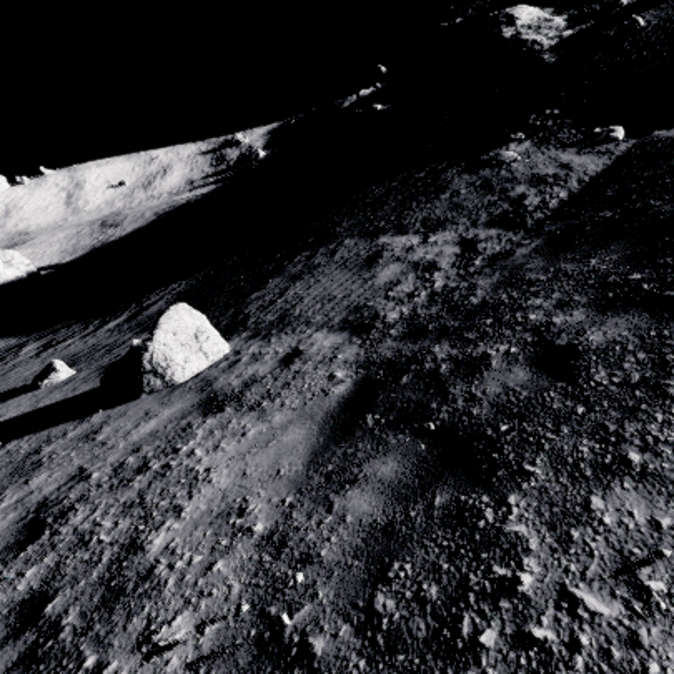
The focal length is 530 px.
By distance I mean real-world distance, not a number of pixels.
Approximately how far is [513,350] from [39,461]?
6.02m

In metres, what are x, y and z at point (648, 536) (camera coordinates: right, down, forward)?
(1.39, 0.89, 2.31)

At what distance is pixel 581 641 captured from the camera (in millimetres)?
2080

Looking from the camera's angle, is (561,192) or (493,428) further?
(561,192)

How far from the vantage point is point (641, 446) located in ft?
9.09

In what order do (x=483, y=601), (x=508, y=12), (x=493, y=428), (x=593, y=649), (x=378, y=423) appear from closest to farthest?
1. (x=593, y=649)
2. (x=483, y=601)
3. (x=493, y=428)
4. (x=378, y=423)
5. (x=508, y=12)

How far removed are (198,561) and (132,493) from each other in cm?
165

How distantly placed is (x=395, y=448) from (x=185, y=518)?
1.74 meters

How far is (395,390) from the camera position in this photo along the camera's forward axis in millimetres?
5055

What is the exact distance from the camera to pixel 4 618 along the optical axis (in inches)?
166

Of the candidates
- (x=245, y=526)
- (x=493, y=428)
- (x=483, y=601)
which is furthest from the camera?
(x=245, y=526)

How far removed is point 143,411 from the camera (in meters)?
7.72

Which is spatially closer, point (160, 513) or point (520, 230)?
point (160, 513)

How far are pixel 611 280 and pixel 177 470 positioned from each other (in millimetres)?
4571

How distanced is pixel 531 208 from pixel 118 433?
309 inches

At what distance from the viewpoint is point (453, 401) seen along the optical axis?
14.0 ft

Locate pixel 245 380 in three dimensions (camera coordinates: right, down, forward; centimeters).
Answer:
(-115, 53, 728)

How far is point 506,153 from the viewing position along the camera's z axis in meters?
13.5

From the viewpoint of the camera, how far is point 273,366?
7352 mm

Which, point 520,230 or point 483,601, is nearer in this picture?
point 483,601

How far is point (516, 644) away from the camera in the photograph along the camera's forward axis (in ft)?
7.21

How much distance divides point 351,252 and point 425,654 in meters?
10.2

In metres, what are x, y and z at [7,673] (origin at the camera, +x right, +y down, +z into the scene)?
(-1.89, 1.94, 3.66)
